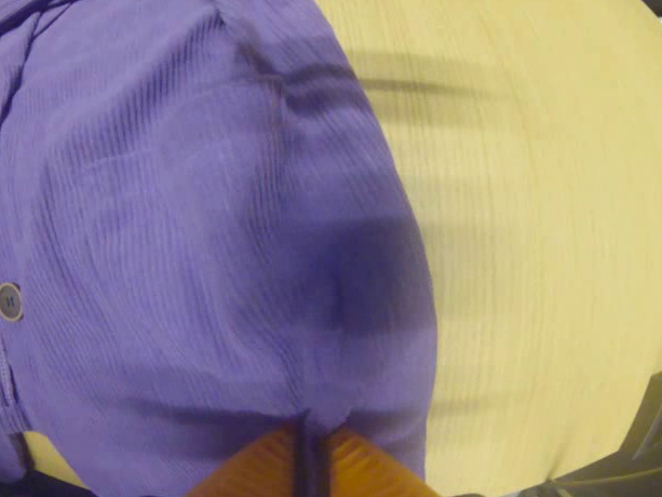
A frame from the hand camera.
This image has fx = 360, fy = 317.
[request] In this image, is the garment at 177,219 over 0.05 meters away from the camera?
[reply] yes
[request] How much distance separates the camera from the point at 258,171? (in m) Digits only.
[reply] 0.119
[request] I want to know how far the point at 38,264 is from the camera. (in m) Digits only.
[reply] 0.117
[request] The point at 180,394: more than 0.06 meters from the lens or not?
[reply] yes
[request] Could you work out the distance between the point at 421,213 and the garment at 177,219? (in m) Digits only.
[reply] 0.093
[request] Quick one: depth of the point at 562,68? (in m) Digits only.
[reply] 0.142
[request] How far would I have to move to get from the point at 562,68 to the point at 485,364 in a straight line? (in m) Digits only.
[reply] 0.187
[request] How much distance lies between the point at 258,171 and the point at 553,417, point to point? (in m) Digits only.
[reply] 0.190
